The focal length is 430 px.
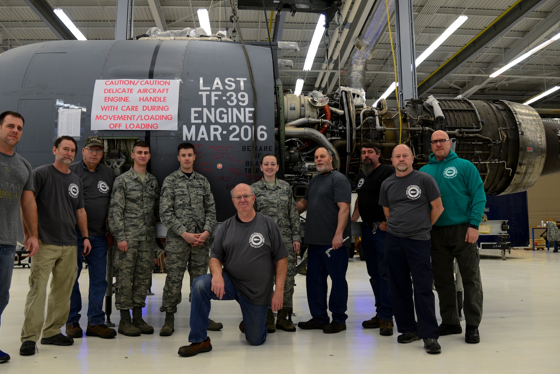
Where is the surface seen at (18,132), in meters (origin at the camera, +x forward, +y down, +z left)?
(3.41, -0.45, 2.15)

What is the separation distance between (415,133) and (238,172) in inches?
96.4

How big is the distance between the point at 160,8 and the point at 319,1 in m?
8.21

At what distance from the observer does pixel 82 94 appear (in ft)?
15.5

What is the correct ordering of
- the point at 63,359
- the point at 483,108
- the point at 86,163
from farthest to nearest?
1. the point at 483,108
2. the point at 86,163
3. the point at 63,359

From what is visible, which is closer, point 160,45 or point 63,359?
point 63,359

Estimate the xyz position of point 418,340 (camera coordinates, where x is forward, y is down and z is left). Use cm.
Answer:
(426, 152, -137)

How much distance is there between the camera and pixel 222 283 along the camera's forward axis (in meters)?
3.75

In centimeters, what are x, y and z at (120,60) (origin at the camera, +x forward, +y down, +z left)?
(489, -147, 186)

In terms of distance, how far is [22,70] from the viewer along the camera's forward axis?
4872mm

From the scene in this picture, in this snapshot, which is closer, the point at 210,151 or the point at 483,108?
the point at 210,151

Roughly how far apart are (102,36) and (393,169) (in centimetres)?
1427

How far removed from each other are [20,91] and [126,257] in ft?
7.61

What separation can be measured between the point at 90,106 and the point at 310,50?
9.87 metres

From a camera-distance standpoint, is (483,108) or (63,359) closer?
(63,359)

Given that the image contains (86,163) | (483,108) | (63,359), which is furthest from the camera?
(483,108)

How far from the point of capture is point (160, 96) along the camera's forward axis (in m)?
4.74

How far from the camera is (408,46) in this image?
870 cm

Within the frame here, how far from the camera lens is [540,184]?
23.5 metres

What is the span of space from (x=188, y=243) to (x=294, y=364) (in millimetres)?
1712

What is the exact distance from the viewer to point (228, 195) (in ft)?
16.1

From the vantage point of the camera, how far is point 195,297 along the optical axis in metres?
3.76

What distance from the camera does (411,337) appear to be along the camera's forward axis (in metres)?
4.20
